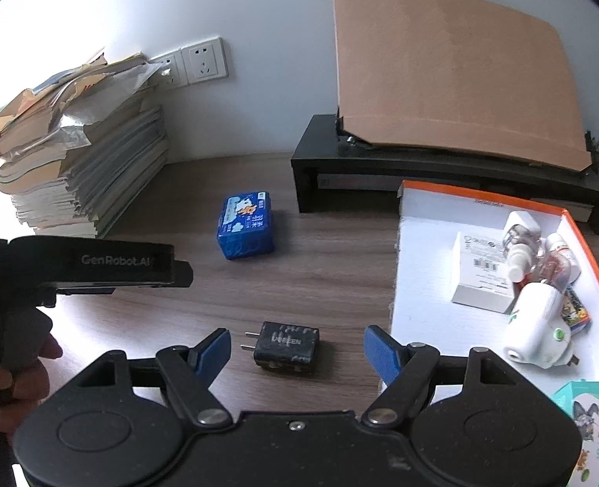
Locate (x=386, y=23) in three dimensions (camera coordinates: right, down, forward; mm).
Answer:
(121, -308, 305)

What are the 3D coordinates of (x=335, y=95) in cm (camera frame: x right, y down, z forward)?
(6.4, -26.2, 46.3)

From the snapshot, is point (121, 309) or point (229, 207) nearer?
point (121, 309)

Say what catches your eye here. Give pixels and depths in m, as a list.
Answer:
- box (416, 262): 0.283 m
- charger (286, 347): 0.208 m

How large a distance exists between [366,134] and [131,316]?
0.336m

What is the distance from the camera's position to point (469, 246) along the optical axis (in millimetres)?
252

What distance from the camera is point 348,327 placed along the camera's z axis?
23.7cm

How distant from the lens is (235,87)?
0.485 meters

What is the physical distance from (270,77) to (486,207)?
41.0cm

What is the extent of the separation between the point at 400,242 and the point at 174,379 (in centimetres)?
28.6

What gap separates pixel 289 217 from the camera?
373 millimetres

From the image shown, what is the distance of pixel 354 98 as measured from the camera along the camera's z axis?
1.088ft

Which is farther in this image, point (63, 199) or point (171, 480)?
point (63, 199)

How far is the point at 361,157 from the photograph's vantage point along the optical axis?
0.314m

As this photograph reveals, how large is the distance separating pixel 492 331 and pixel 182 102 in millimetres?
632

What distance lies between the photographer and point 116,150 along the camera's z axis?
1.348 feet

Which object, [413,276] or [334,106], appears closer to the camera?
[413,276]

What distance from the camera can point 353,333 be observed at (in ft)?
0.761
